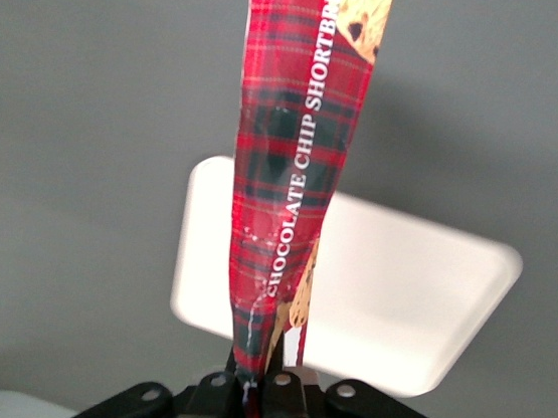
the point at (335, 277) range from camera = 0.473 meters
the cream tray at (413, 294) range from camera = 0.469 meters
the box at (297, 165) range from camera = 0.101 meters
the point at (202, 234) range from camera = 0.473 meters
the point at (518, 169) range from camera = 0.389 meters
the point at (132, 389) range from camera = 0.110 meters
